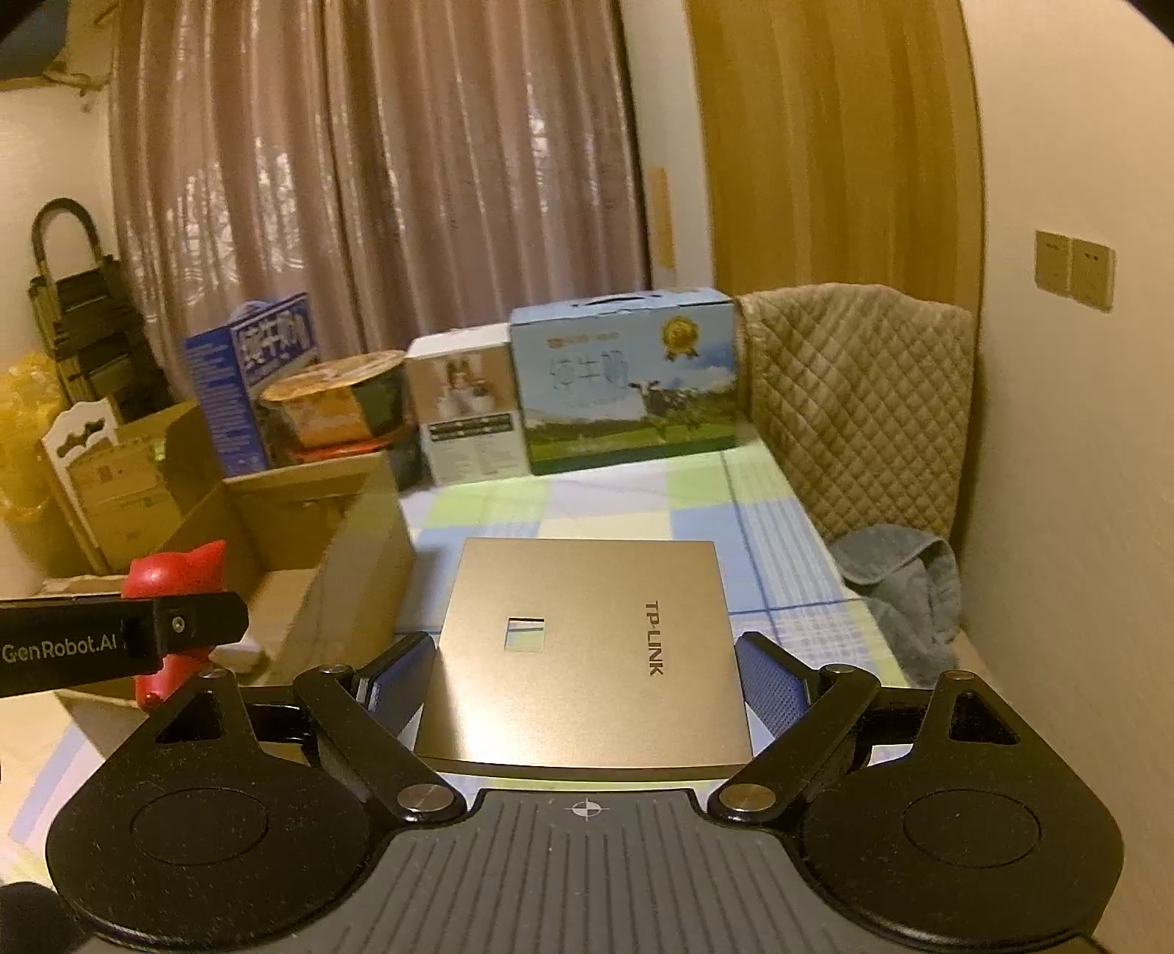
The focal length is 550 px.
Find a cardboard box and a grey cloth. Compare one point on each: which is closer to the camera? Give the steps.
Cardboard box: pixel (633, 376), depth ≈ 65.8 cm
Grey cloth: pixel (902, 571), depth ≈ 76.5 cm
Compare the depths: 65.8 < 76.5
Closer: cardboard box
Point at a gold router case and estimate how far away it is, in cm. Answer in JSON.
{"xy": [588, 657], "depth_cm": 13.7}
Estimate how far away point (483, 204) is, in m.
1.39
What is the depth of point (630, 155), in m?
1.29
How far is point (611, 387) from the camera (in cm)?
66.3
